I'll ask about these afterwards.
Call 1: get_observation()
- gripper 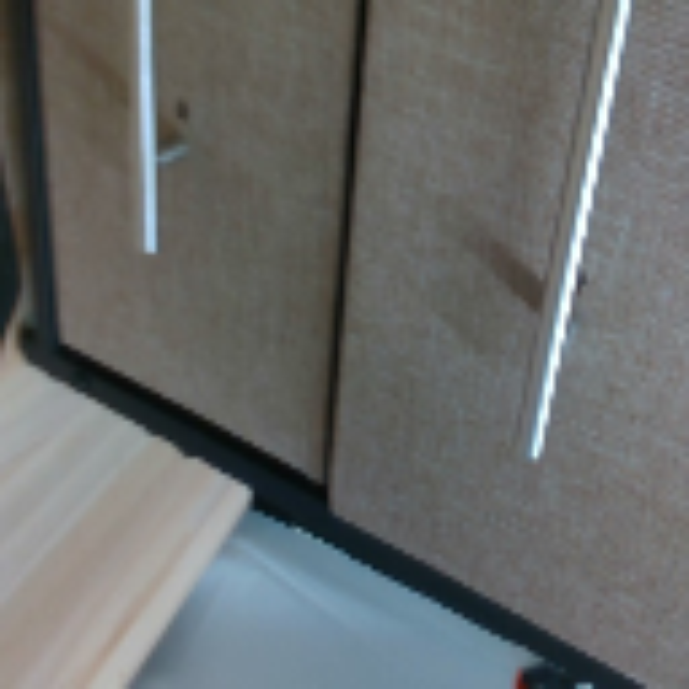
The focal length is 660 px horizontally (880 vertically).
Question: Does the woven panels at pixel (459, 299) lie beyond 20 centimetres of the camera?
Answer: yes

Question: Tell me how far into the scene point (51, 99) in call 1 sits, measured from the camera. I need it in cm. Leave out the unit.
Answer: 39.2

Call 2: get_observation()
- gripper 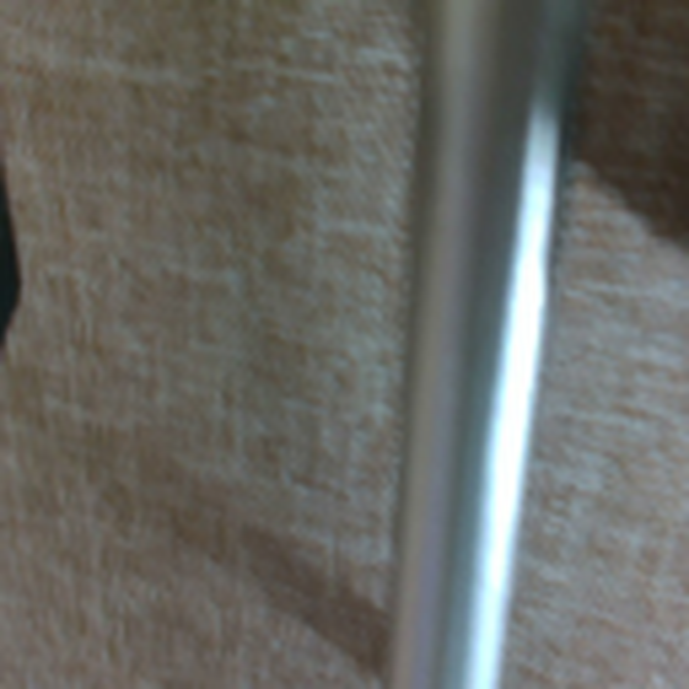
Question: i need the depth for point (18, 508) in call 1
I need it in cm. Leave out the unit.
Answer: 48.0

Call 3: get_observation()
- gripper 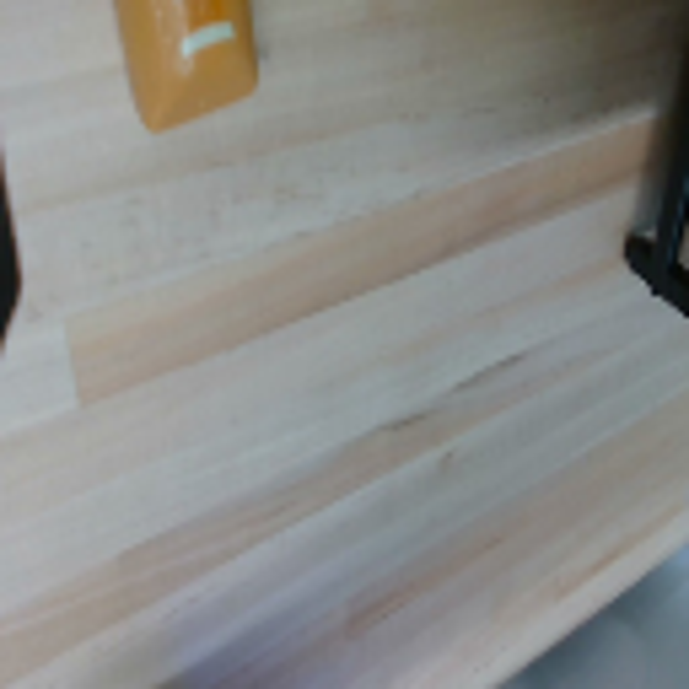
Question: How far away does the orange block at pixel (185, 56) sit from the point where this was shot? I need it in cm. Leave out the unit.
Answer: 23.8

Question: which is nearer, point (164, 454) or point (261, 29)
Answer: point (261, 29)

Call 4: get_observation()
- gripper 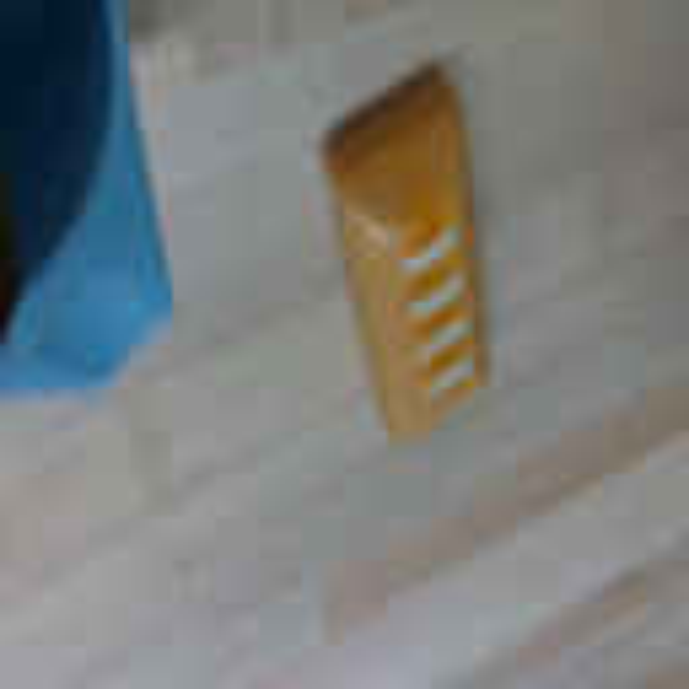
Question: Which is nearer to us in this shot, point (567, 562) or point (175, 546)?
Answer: point (175, 546)

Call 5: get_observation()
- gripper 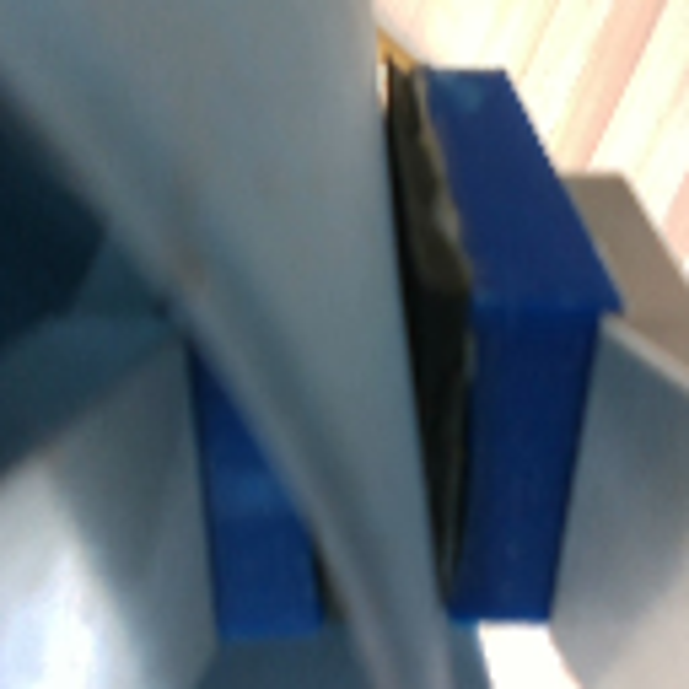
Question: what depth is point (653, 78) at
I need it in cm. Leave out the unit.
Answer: 44.9

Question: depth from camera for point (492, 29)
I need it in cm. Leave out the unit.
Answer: 42.0

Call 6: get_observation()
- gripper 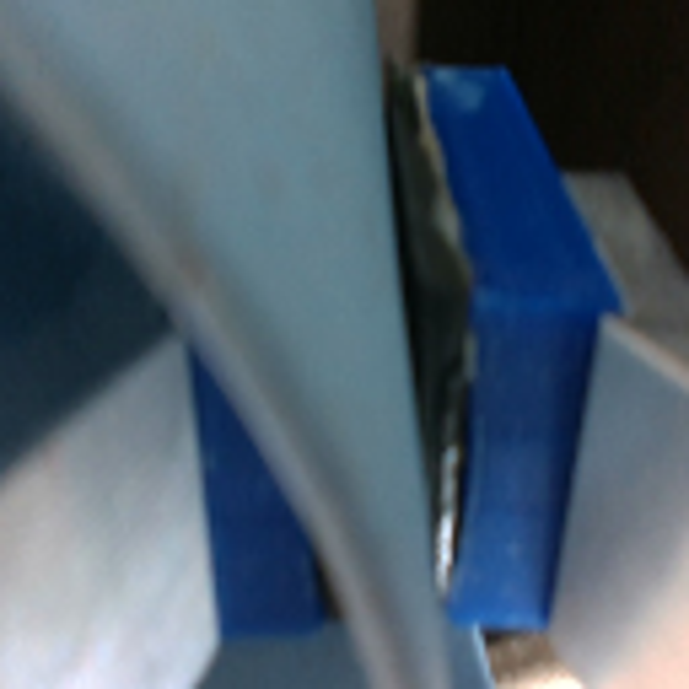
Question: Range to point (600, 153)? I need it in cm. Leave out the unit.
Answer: 61.9

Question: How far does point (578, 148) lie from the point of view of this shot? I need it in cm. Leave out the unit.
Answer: 61.2

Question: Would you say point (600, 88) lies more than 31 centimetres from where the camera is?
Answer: yes

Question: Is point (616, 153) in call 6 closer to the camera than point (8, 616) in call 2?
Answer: no

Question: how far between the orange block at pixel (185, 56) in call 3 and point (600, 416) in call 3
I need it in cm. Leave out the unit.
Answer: 41.1

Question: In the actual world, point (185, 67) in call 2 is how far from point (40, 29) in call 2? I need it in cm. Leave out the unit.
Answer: 2.0

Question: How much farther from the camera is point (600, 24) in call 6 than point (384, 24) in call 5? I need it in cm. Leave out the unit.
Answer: 17.5

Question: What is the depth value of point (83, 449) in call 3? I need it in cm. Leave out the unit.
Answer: 30.2

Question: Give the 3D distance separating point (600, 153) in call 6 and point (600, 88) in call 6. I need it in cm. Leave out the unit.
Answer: 4.5

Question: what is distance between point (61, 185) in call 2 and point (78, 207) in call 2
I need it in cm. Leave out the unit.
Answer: 0.3

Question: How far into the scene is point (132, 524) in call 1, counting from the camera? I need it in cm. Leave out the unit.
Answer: 61.1

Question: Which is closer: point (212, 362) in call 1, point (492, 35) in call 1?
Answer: point (492, 35) in call 1

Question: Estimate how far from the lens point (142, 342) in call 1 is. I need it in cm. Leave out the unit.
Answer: 41.4

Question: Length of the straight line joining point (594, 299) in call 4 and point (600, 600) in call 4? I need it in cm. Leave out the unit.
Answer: 17.4

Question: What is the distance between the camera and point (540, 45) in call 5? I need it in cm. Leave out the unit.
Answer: 42.9

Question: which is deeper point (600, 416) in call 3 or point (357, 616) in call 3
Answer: point (600, 416) in call 3

